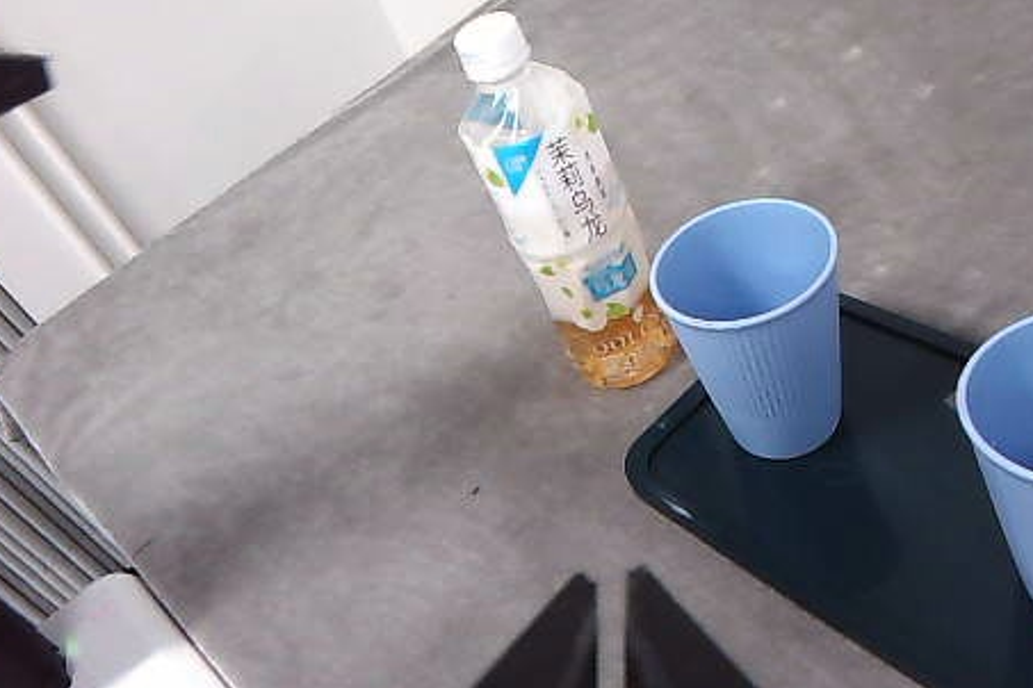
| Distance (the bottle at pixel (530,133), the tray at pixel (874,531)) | 233 millimeters |
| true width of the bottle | 57 millimeters |
